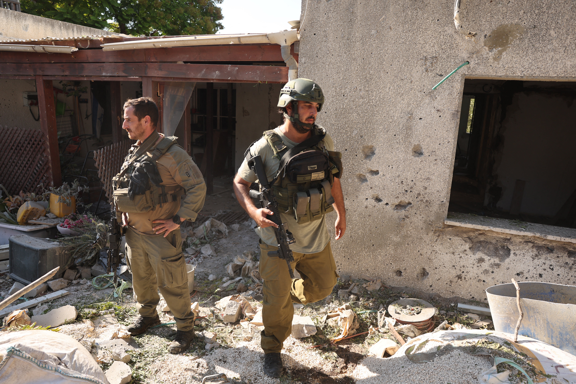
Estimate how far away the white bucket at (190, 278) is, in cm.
356.2
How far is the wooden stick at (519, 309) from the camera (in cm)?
194.9
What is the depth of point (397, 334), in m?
2.77
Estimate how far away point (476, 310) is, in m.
3.04
